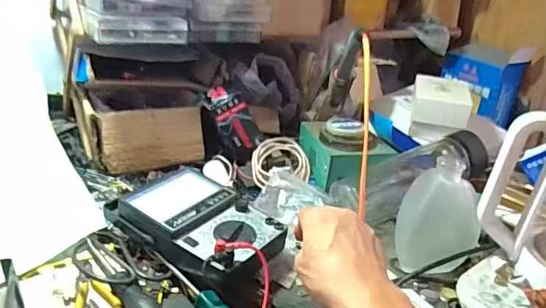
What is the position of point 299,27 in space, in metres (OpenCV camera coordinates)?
(0.043, -0.201, 0.774)

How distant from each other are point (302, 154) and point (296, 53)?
0.684 ft

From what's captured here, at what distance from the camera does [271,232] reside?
1.759 ft

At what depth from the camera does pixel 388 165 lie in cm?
66.5

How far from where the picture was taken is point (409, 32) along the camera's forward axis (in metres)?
0.939

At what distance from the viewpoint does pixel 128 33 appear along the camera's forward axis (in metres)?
0.603

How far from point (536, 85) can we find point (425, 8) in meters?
0.256

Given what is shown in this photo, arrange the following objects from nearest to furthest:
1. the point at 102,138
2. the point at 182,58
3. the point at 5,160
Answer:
the point at 5,160 < the point at 102,138 < the point at 182,58

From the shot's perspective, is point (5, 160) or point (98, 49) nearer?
point (5, 160)

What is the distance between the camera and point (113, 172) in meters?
0.666

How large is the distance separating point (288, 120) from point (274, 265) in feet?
1.034

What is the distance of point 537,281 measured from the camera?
0.496 meters

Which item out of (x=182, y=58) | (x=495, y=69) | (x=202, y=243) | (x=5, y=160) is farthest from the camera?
(x=495, y=69)

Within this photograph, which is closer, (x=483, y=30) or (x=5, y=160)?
(x=5, y=160)

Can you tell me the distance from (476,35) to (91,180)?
2.650 ft

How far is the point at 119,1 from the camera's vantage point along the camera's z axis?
583mm

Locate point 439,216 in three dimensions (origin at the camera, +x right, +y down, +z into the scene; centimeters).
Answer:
(18.0, 6.7, 52.7)

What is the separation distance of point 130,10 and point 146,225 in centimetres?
26.4

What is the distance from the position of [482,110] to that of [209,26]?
0.566 meters

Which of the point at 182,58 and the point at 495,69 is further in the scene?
the point at 495,69

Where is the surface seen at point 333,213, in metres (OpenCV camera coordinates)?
(0.057, 0.056, 0.456)

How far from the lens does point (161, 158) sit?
2.237ft

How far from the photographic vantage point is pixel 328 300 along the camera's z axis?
408mm
